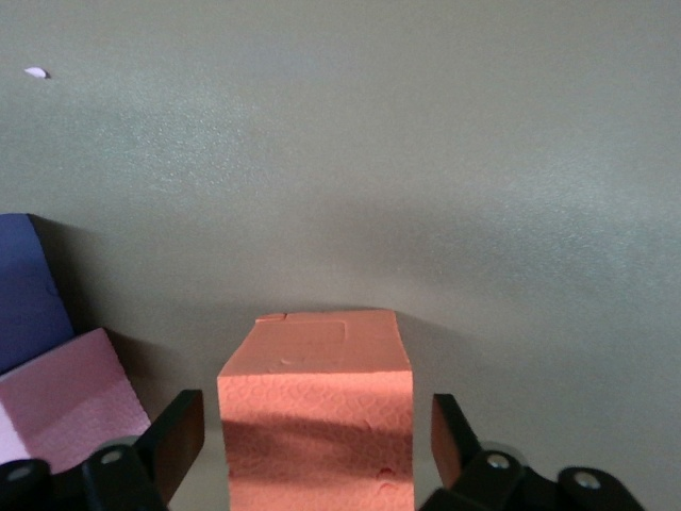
- to get to the purple block located at (34, 318), which way does the gripper go and how far on each axis
- Left by 117 millimetres, up by 38 millimetres, forward by 7 millimetres.
- In image space from the wrist cam, does the gripper go up or down toward the pink block located at (315, 385)?
- Up.
